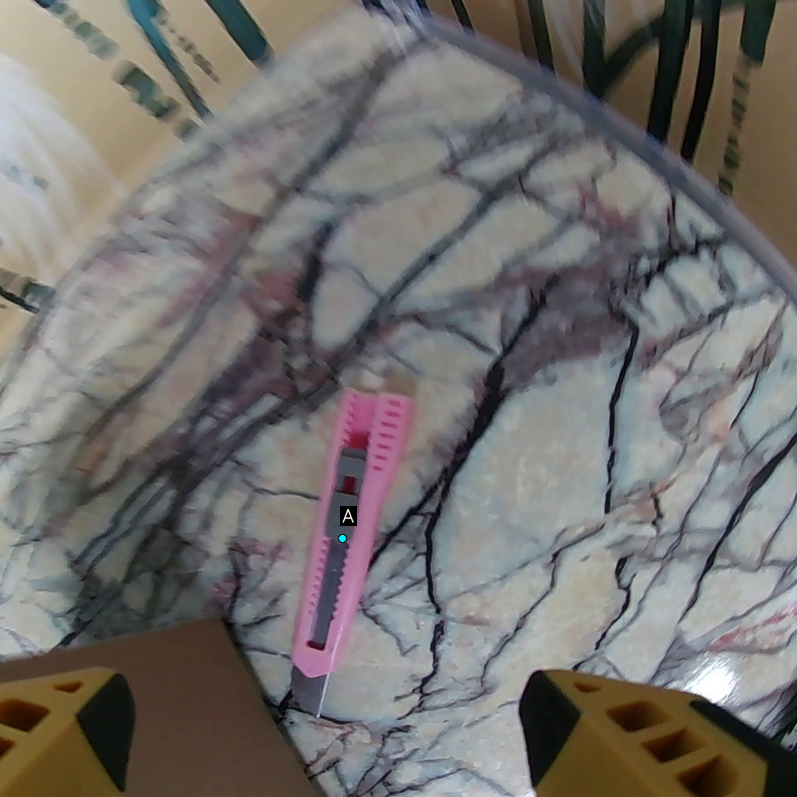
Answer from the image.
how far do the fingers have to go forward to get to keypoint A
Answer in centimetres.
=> 12.1
